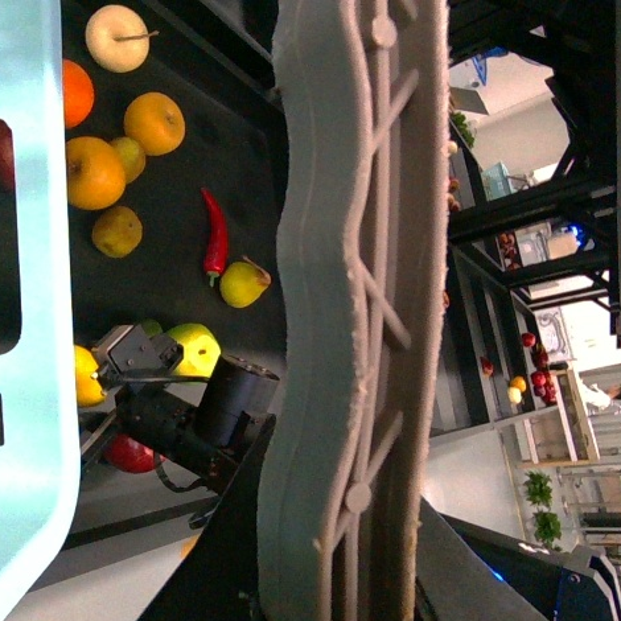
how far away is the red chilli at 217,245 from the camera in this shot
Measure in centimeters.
80.1 centimeters
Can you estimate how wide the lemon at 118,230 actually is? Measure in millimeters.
61 millimeters
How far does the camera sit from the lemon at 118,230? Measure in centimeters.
61.9 centimeters
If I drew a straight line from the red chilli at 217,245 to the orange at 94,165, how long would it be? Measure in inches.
10.3 inches
